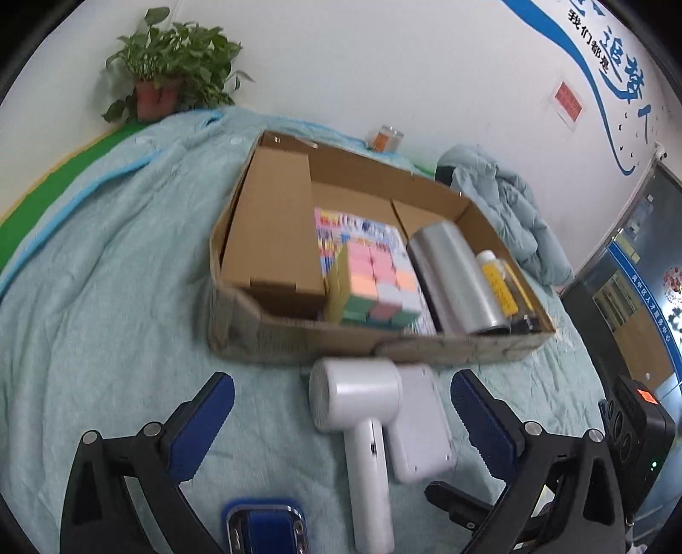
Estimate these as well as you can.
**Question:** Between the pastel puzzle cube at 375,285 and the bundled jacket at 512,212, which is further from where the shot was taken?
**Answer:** the bundled jacket

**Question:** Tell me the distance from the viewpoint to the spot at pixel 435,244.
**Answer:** 11.3 inches

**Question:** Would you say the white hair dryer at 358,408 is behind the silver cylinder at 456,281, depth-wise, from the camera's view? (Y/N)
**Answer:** N

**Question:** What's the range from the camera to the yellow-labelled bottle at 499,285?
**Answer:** 10.9 inches

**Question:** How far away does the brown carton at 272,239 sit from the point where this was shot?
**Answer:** 7.9 inches

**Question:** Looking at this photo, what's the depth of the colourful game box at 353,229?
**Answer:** 11.6 inches

